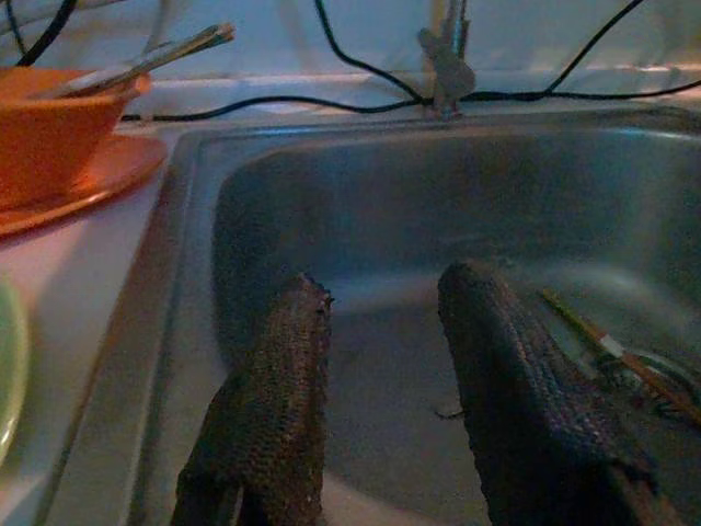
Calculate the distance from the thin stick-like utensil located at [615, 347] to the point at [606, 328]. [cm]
3.1 centimeters or so.
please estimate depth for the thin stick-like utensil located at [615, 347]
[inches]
17.0 inches from the camera.
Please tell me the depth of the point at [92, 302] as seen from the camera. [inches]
7.5 inches.
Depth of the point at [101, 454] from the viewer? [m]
Roughly 0.126 meters.
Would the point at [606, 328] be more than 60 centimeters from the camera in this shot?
no
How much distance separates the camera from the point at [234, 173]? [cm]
It's about 33.4 centimeters away.
